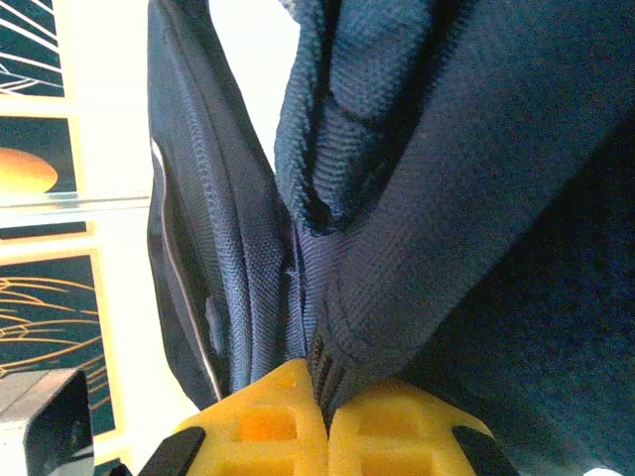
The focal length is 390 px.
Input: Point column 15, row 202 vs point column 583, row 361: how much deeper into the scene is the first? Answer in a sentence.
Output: Depth difference is 59.7 cm.
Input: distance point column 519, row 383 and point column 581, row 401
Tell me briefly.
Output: approx 1.0 cm
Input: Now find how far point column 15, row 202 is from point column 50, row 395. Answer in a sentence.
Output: That's roughly 70.4 cm.
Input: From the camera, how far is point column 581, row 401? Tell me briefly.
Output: 6.8 cm.
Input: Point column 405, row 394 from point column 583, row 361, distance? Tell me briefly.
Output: 3.1 cm
